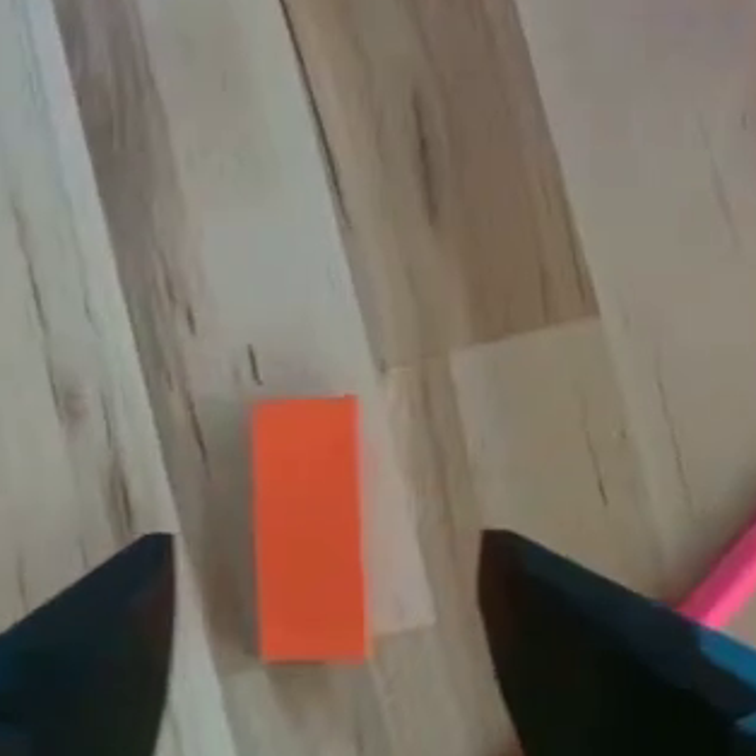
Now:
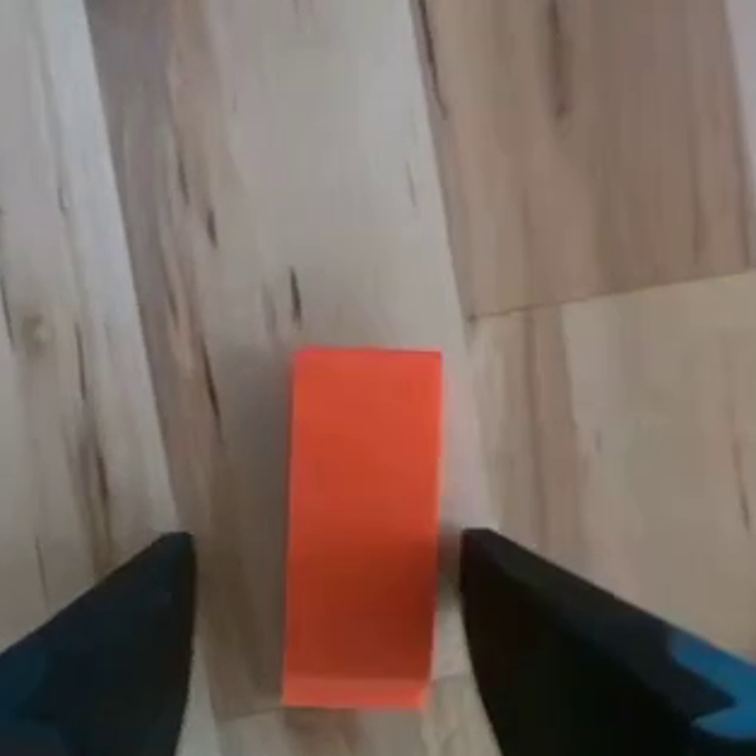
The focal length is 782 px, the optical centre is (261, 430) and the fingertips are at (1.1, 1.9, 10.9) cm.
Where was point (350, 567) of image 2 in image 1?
[297, 549]
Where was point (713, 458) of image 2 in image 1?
[576, 454]
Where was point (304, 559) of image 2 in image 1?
[268, 553]
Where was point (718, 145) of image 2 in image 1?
[554, 227]
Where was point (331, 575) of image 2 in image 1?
[288, 563]
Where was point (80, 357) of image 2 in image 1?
[106, 418]
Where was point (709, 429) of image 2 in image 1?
[569, 434]
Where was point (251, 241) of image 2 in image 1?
[220, 329]
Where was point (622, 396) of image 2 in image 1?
[499, 415]
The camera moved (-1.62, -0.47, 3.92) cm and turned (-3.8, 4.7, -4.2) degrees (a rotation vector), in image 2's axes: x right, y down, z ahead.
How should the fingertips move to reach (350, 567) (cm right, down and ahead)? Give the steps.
In image 1: (297, 549)
Lens distortion: small
With the camera's turn undone = (297, 549) rotated by (3.8, -4.7, 4.2) degrees = (226, 496)
Shift in x = 226 - 350 = -124 px
Pixels from centre = 226 - 261 = -35 px
Depth = (focal length * move right - pixels from centre * move ahead) / shift = (782 * (-1.62) - (-35) * 3.92) / (-124) = (-1266.84 - (-137.2)) / (-124) = -1129.64 / (-124) = 9.1 cm
Right of the camera = (x - centre x) * depth / focal length = (350 - 261) * 9.1 / 782 = 1.0 cm
Down from the camera = (y - centre y) * depth / focal length = (567 - 430) * 9.1 / 782 = 1.6 cm
From the fingertips = (right, down, depth) - fingertips = (1.0, 1.6, 9.1) - (1.1, 1.9, 10.9) = (-0.1, -0.3, -1.8) cm
Would the fingertips close on that exact spot? yes
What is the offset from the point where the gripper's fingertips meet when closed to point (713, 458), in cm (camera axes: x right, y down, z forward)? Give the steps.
In image 1: (576, 454)
Lens distortion: small
With the camera's turn undone = (576, 454) rotated by (3.8, -4.7, 4.2) degrees = (503, 422)
Shift in x = 503 - 713 = -210 px
Pixels from centre = 503 - 261 = 242 px
Depth = (focal length * move right - pixels from centre * move ahead) / shift = (782 * (-1.62) - 242 * 3.92) / (-210) = (-1266.84 - 948.64) / (-210) = -2215.48 / (-210) = 10.5 cm
Right of the camera = (x - centre x) * depth / focal length = (713 - 261) * 10.5 / 782 = 6.1 cm
Down from the camera = (y - centre y) * depth / focal length = (458 - 430) * 10.5 / 782 = 0.4 cm
From the fingertips = (right, down, depth) - fingertips = (6.1, 0.4, 10.5) - (1.1, 1.9, 10.9) = (5.0, -1.5, -0.4) cm
Would the fingertips close on that exact spot? no
